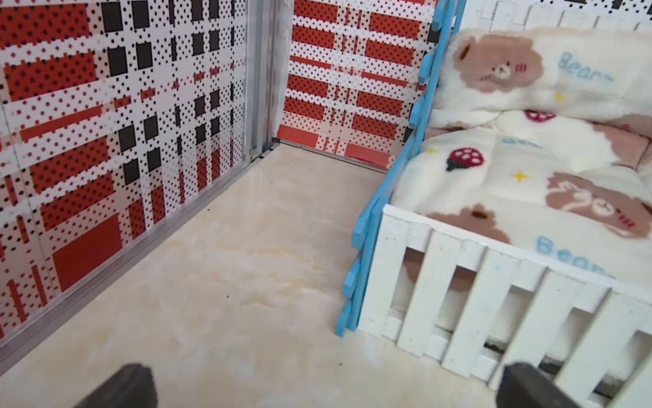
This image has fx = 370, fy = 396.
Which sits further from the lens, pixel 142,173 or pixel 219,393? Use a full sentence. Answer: Between pixel 219,393 and pixel 142,173, the object deeper in the scene is pixel 142,173.
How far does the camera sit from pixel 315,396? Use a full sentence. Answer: Looking through the camera, pixel 315,396 is about 0.241 metres away.
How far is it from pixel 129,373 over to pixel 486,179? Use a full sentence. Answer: The 3D distance between pixel 129,373 and pixel 486,179 comes to 0.289 metres.
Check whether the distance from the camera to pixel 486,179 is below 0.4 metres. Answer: yes
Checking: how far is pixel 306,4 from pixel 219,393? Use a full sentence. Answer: Measured in 3D, the distance from pixel 306,4 to pixel 219,393 is 0.458 metres.
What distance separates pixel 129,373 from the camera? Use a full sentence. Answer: Along the camera's viewing axis, pixel 129,373 is 0.093 metres out.
